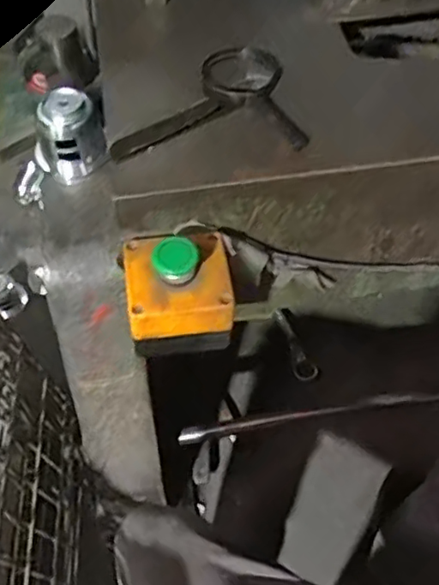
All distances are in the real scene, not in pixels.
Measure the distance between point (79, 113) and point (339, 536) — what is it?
32.66 inches

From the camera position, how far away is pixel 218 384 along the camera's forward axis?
1.138m

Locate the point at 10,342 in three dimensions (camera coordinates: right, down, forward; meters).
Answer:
(-0.274, 0.065, 0.772)

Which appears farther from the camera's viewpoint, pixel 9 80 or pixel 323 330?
pixel 9 80

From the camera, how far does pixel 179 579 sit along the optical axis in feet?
1.747

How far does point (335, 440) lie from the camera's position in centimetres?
111.3

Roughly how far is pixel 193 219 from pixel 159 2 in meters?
0.245

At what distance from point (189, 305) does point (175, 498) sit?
676mm

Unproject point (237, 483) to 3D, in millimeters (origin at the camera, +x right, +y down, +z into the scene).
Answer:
(31, 343, 1084)

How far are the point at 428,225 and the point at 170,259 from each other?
248 mm

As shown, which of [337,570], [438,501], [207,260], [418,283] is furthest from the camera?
[337,570]

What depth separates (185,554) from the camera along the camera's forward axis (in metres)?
0.547

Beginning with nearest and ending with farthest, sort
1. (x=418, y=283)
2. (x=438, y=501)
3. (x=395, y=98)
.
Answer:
1. (x=395, y=98)
2. (x=418, y=283)
3. (x=438, y=501)

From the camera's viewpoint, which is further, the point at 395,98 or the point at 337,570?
the point at 337,570

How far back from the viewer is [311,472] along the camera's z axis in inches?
43.35

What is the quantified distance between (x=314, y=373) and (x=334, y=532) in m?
0.285

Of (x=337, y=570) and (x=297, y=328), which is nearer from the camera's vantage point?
(x=337, y=570)

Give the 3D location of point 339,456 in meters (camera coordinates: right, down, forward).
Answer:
(0.216, 0.298, 1.104)

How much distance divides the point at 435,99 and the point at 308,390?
763 millimetres

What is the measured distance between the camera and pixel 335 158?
557 millimetres

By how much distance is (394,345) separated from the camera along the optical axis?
1.174 m

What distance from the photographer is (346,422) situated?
1.115m

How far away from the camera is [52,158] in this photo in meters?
0.654
